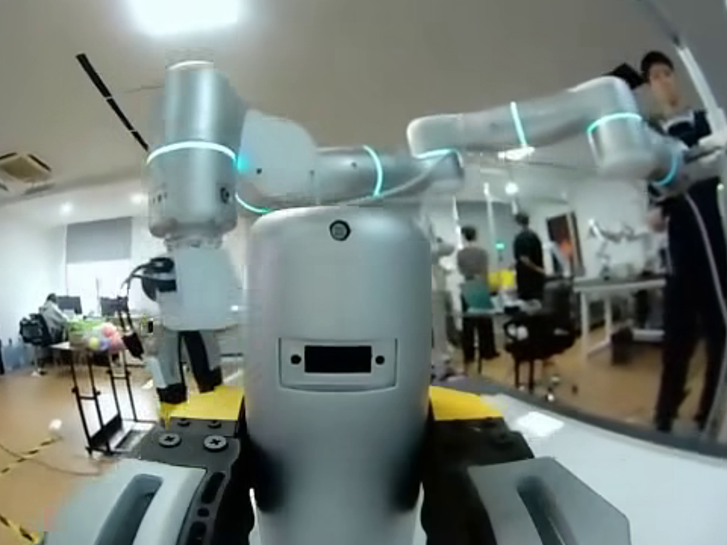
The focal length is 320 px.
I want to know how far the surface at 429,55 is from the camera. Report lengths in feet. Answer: 6.6
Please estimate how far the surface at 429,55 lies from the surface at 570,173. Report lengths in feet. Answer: 10.0
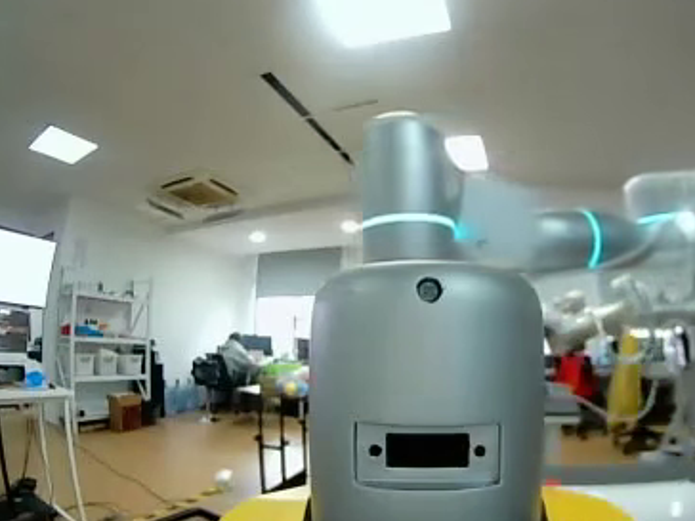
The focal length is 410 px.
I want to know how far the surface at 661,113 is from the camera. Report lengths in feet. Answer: 6.9
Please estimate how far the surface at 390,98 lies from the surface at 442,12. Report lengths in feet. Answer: 3.1
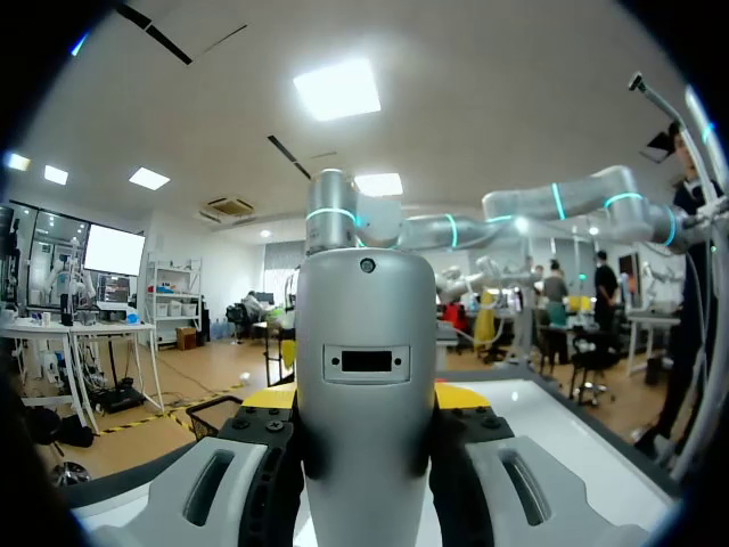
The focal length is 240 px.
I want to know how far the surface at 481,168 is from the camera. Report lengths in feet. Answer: 8.5
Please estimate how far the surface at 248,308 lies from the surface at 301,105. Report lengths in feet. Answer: 13.3
